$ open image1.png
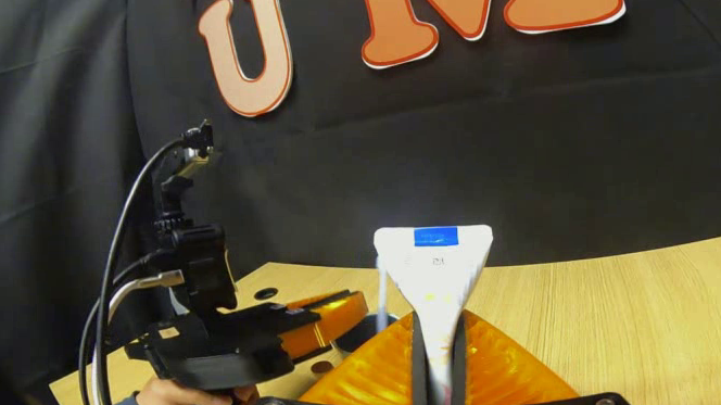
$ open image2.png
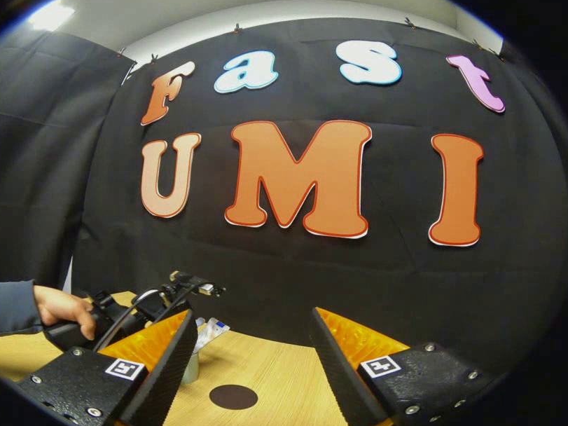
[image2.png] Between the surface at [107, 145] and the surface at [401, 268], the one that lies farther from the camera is the surface at [107, 145].
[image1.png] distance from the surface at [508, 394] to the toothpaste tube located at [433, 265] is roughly 72 mm
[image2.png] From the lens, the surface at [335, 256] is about 498 mm away.
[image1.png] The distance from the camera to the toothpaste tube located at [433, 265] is 141 mm.
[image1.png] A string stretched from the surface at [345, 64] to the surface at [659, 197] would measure 516 mm.
